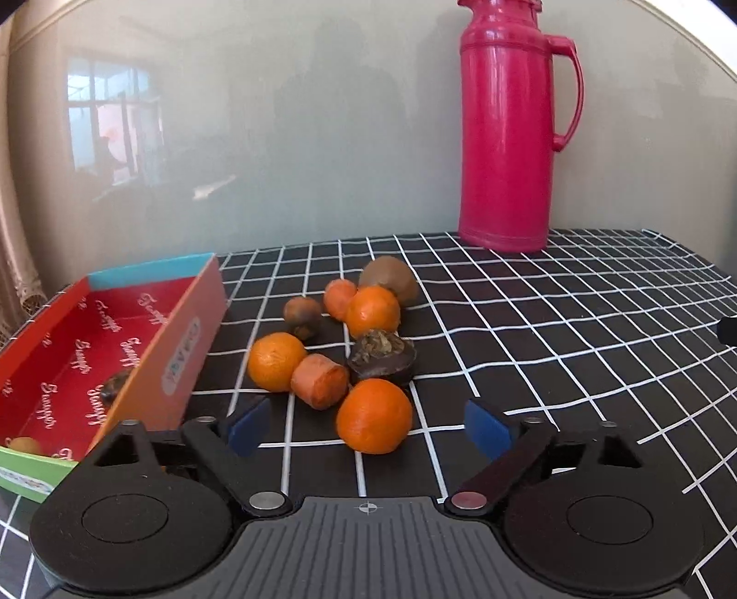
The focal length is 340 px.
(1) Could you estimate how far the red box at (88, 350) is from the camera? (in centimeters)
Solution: 25 cm.
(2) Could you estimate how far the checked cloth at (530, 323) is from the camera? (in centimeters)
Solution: 27 cm.
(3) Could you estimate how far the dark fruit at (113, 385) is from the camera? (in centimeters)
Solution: 17 cm.
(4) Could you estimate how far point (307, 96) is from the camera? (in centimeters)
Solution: 41 cm.
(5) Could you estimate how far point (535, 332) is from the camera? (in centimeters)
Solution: 26 cm.
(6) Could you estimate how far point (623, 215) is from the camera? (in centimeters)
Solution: 53 cm.
